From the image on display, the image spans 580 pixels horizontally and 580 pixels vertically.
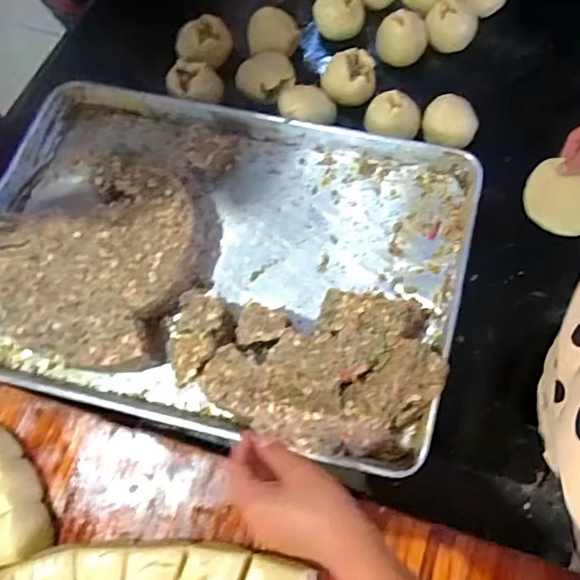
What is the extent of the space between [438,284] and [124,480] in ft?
1.36

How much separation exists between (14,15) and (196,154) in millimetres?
1585

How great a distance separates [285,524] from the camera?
42.3 centimetres

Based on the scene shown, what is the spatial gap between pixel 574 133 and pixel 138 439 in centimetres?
64.7

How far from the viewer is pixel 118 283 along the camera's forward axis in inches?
27.60

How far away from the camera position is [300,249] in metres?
0.73

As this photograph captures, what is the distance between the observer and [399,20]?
2.410 ft

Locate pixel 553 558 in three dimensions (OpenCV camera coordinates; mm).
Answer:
(291, 291, 568)

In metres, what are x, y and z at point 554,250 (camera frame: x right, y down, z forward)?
(0.347, -0.053, 0.653)

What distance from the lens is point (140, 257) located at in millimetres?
703

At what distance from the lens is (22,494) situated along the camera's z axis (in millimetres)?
632

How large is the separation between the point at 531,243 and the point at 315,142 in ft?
1.05

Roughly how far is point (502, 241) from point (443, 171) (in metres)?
0.12

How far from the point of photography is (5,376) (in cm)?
70.8

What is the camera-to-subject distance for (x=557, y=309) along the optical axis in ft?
2.06

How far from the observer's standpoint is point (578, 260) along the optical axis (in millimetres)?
639

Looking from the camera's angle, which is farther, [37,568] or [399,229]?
[399,229]

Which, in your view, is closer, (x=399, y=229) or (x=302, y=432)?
(x=302, y=432)

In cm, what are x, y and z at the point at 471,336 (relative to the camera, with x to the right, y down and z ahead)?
(22.9, 5.5, 64.4)

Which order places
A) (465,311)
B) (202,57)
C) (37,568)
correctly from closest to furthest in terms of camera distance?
1. (37,568)
2. (465,311)
3. (202,57)

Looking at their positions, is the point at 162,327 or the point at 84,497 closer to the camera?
the point at 84,497

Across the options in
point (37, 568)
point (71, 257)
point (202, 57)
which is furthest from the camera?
point (202, 57)

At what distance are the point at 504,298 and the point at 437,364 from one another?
148mm
